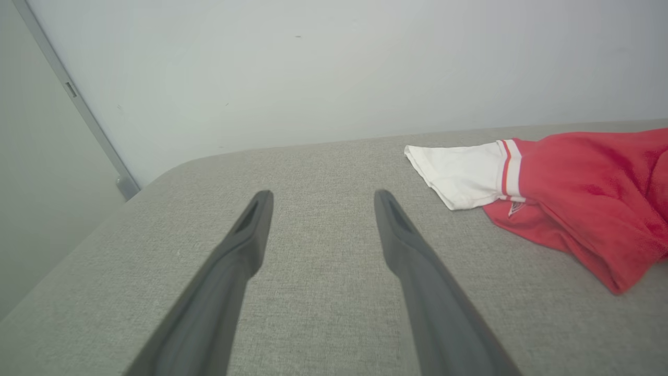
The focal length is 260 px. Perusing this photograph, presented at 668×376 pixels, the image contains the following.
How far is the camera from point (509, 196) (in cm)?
21.7

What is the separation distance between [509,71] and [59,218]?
1.093m

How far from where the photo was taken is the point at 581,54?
484 mm

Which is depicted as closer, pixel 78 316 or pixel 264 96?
pixel 78 316

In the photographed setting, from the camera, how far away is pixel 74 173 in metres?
0.631

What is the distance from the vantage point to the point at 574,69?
0.501 metres

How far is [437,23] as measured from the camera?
1.595 ft

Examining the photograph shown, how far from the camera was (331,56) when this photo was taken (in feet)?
1.769

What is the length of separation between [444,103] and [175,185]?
56.1cm

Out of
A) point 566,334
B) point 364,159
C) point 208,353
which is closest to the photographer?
point 208,353

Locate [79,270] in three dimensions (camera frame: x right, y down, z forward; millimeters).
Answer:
(-284, 102, 273)

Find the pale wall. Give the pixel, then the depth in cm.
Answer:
(313, 78), 56.8 cm

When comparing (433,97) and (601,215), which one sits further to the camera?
(433,97)

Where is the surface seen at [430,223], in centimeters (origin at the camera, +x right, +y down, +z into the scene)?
(9.1, 4.0, 23.4)

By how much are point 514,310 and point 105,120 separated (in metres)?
0.947

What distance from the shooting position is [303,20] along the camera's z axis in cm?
50.8

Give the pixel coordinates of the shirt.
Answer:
[574,199]

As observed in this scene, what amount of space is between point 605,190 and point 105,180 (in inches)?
39.94

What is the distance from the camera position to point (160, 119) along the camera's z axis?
66.7 centimetres
